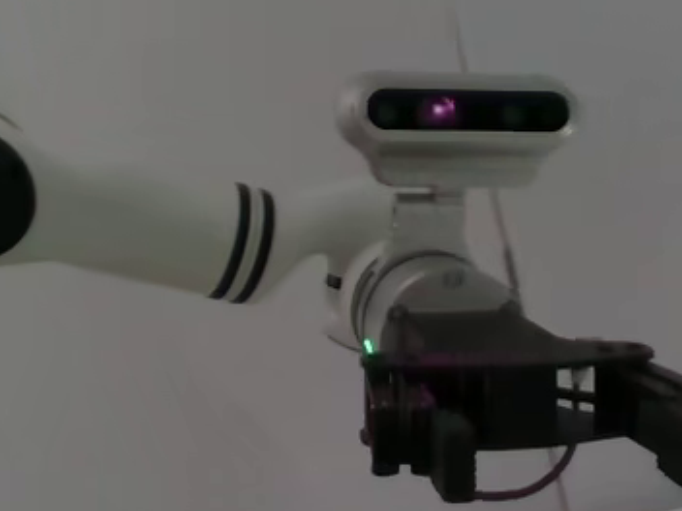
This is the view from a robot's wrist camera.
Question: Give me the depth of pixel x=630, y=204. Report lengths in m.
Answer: Approximately 0.823 m

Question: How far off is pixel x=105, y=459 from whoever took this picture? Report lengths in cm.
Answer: Approximately 83.9 cm

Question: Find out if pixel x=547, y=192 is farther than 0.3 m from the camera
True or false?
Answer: True

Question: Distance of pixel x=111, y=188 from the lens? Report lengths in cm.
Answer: Approximately 48.7 cm

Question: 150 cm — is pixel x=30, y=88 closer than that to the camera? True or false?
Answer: True

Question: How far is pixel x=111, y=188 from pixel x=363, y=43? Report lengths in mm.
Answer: Approximately 365 mm

